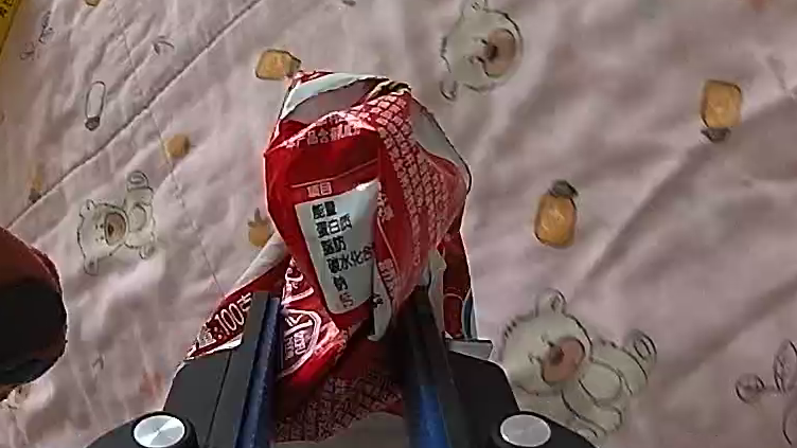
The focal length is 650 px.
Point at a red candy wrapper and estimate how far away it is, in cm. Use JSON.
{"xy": [367, 184], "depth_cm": 9.9}
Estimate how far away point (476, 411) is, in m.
0.08
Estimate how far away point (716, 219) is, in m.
0.20
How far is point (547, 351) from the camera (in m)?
0.22
